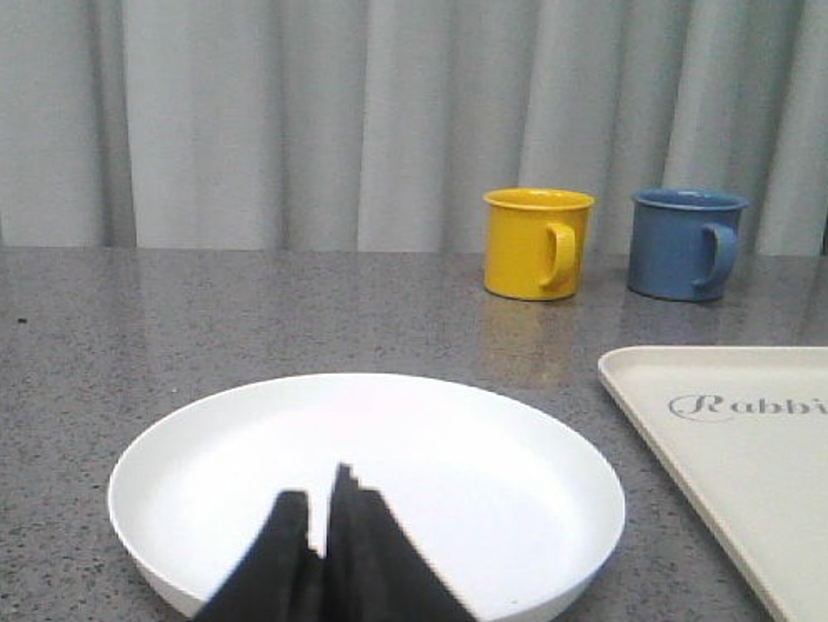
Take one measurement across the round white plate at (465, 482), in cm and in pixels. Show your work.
True span ≈ 17.8 cm
Edge pixels: (111, 481), (624, 521)
Span in the image = √((624 − 111)² + (521 − 481)²) = 515 px
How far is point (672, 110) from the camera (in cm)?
69.4
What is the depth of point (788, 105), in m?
0.684
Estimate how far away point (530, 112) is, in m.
0.690
